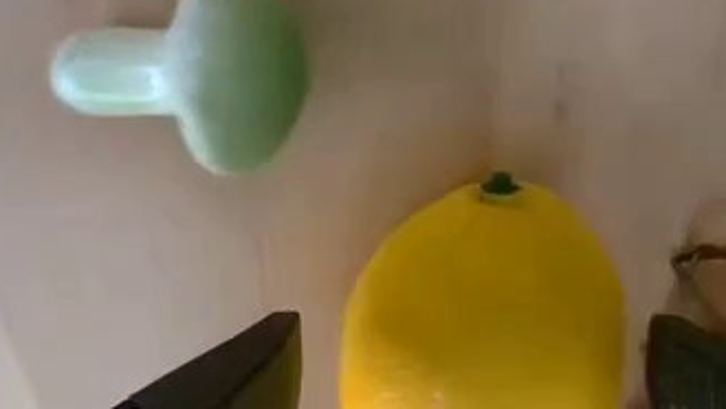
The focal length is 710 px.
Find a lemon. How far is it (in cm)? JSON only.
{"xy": [480, 359], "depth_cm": 11.3}
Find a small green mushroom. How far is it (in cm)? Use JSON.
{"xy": [194, 67], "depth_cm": 10.1}
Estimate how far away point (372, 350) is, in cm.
12.1
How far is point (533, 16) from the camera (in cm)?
13.0
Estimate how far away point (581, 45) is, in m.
0.136
